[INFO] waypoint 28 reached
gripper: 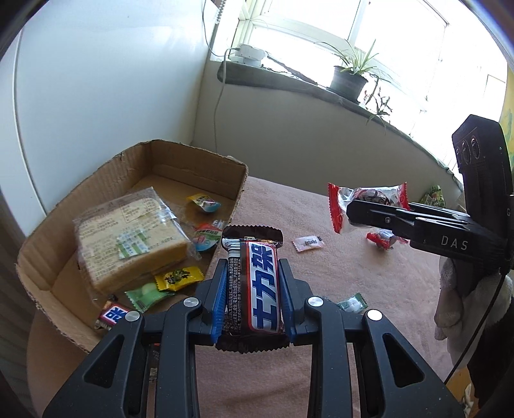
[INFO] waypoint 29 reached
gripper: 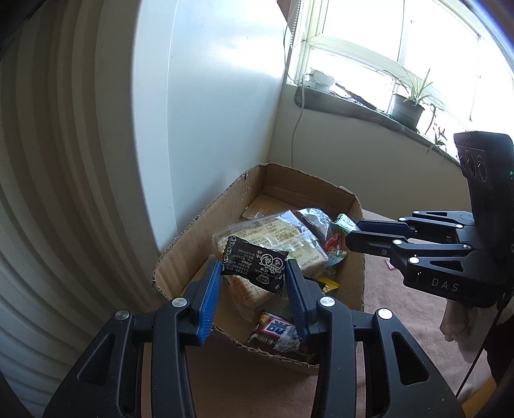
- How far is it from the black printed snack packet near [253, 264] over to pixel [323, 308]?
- 5.2 cm.
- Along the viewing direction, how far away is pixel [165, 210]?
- 15.5 cm.
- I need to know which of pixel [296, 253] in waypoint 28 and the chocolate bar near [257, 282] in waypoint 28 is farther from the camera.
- Pixel [296, 253] in waypoint 28.
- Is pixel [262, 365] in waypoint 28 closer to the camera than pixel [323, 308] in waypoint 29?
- No.
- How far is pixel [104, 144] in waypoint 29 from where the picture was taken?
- 10.1 cm.
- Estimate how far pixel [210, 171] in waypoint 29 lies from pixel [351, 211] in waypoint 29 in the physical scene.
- 21.6 cm.
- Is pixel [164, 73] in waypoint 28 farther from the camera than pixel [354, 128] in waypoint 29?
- No.
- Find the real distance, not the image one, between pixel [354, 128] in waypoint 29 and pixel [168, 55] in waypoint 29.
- 68.6 cm.
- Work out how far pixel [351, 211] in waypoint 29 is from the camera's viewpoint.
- 28.2 cm.
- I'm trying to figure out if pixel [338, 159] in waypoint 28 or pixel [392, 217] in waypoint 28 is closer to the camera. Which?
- Pixel [392, 217] in waypoint 28.
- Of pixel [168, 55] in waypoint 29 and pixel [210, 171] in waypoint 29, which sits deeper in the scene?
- Pixel [210, 171] in waypoint 29.
